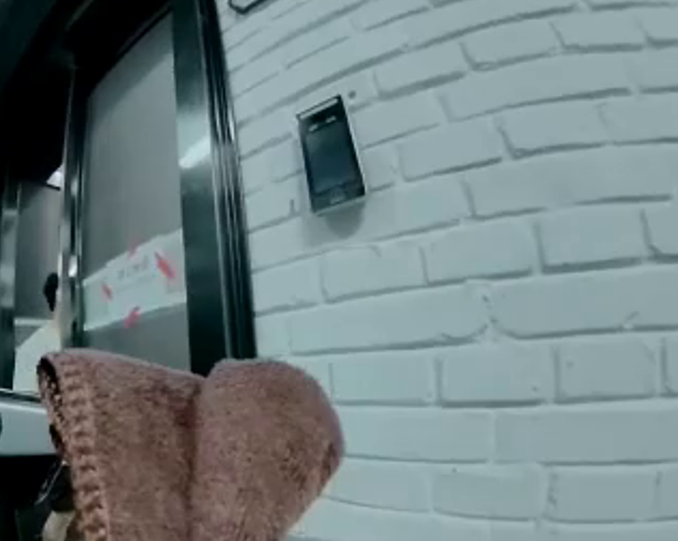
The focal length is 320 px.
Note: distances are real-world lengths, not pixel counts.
distance between the point at 359,265 and the point at 84,183: 131.7 cm
folded reddish-brown cloth position in the image: 189,503
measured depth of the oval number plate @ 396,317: no oval number plate in this image
the point at 485,220 z distance from camera: 39.1 cm
